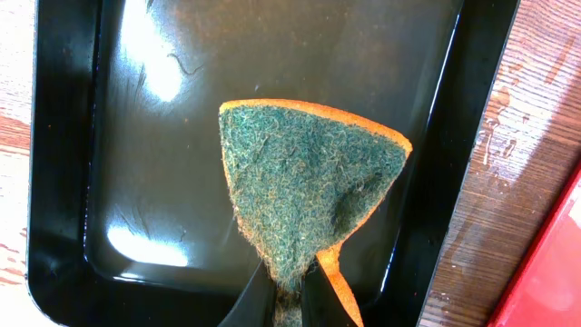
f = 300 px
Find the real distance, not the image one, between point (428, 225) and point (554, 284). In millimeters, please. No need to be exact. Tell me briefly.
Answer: About 127 millimetres, straight-line.
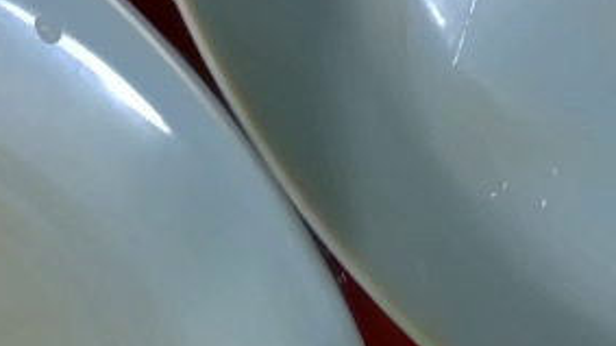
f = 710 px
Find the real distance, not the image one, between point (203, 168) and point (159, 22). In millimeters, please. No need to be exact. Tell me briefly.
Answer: About 20 millimetres, straight-line.
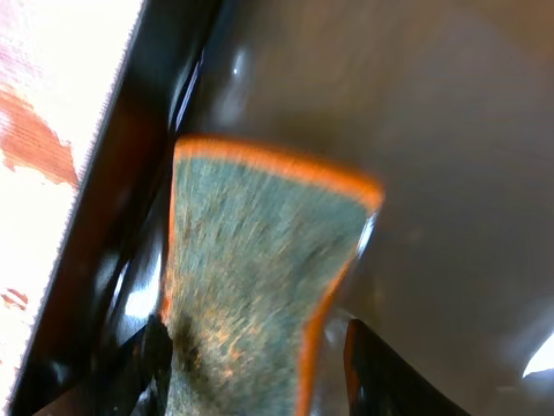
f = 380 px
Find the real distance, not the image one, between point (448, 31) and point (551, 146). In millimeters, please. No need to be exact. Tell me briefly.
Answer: About 44 millimetres, straight-line.
